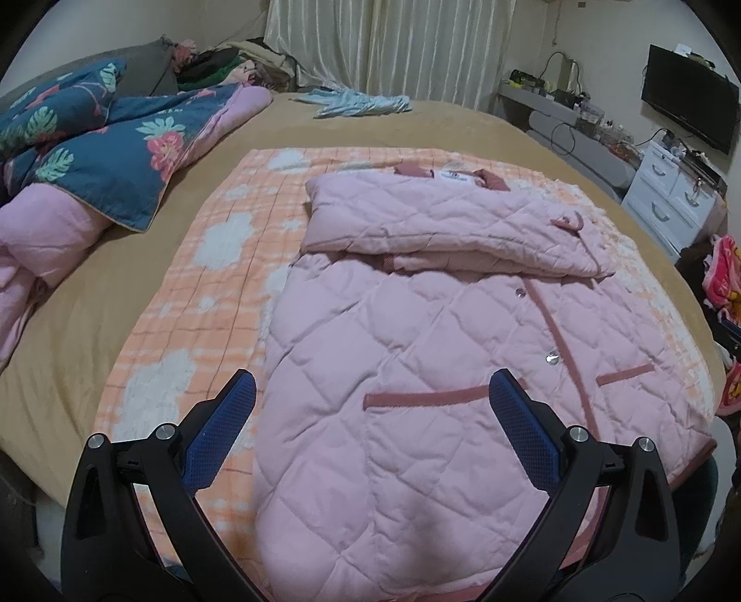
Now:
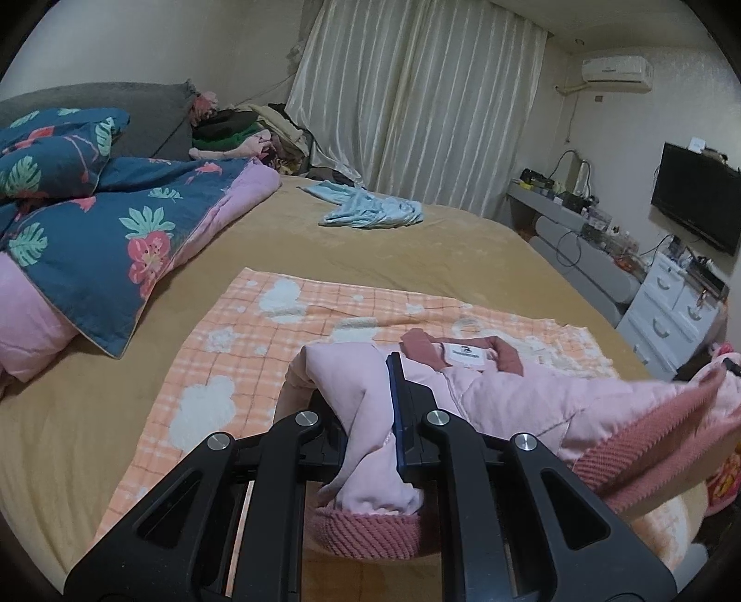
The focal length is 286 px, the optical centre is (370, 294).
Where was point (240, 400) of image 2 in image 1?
[257, 223]
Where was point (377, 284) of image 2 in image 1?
[371, 146]
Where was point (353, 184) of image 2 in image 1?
[342, 91]
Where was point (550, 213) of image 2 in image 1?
[542, 108]
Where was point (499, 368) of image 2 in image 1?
[487, 188]
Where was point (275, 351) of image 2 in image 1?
[286, 189]
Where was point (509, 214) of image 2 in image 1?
[503, 112]
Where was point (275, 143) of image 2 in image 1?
[260, 71]
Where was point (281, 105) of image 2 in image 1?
[260, 38]
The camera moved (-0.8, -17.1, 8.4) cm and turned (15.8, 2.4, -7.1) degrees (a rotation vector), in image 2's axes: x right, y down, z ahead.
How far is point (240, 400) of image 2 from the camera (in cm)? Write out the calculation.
Match in image 1: (257, 223)
Lens distortion: too large to triangulate
Depth by eye ≈ 35.6 cm
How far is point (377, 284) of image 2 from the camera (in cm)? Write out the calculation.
Match in image 1: (371, 146)
Lens distortion: too large to triangulate
Depth by eye ≈ 70.0 cm
